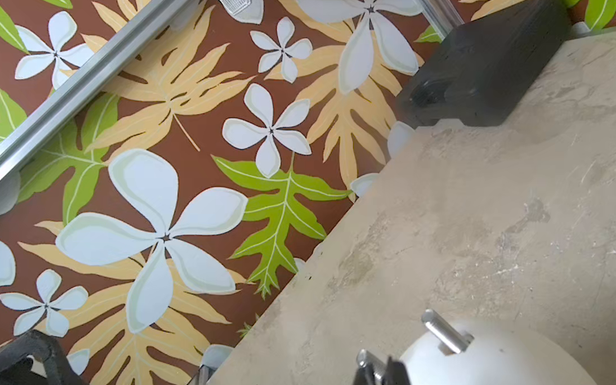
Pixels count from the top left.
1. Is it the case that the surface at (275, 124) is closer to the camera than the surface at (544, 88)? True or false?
False.
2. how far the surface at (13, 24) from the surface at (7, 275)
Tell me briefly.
Roughly 32.0 centimetres.
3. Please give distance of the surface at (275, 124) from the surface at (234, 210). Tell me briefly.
Best guess: 15.2 centimetres.
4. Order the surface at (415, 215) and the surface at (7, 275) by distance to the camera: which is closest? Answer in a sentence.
The surface at (415, 215) is the nearer one.
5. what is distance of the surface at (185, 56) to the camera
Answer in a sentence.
The camera is 61.1 centimetres from the surface at (185, 56).
